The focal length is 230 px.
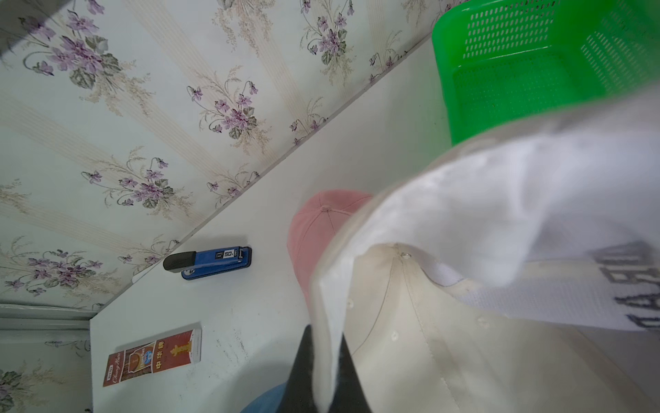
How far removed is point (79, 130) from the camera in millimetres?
338

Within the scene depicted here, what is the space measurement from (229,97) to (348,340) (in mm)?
413

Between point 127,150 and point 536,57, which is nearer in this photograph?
point 127,150

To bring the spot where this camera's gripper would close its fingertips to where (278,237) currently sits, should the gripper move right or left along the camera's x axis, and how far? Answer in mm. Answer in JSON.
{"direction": "left", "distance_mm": 91}

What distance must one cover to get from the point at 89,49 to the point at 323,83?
36.9 centimetres

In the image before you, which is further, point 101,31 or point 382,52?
point 382,52

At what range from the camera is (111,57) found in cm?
31.1

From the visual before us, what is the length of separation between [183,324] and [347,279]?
48.0 cm

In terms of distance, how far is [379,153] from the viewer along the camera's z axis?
451 mm

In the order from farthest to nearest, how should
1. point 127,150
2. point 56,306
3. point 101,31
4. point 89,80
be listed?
point 56,306 > point 127,150 > point 89,80 > point 101,31

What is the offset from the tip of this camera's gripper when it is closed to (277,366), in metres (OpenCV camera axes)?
(-0.073, 0.181, 0.256)

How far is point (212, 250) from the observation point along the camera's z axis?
422 millimetres

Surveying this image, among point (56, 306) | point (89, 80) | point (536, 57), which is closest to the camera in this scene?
point (89, 80)

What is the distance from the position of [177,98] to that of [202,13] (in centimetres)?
12.5

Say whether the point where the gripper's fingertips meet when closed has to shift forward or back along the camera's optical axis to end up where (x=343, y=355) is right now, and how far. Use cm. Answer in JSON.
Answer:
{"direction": "back", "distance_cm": 2.1}

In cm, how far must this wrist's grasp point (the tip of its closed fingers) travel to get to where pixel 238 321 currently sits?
36.8

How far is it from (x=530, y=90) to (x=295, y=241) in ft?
1.543

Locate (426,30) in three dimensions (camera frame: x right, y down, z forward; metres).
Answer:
(0.246, -0.397, 0.565)

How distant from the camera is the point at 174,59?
13.63 inches

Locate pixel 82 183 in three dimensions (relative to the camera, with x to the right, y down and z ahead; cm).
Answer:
(-39.9, -3.1, 38.0)

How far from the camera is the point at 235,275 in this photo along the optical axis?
1.438 feet

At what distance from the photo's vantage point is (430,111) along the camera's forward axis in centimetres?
45.4

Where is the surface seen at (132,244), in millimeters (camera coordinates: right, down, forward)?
(-409, 80, 491)

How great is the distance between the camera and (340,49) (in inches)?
18.76

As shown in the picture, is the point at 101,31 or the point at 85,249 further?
the point at 85,249

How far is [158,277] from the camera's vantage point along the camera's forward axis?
49.3cm

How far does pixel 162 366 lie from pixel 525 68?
31.90 inches
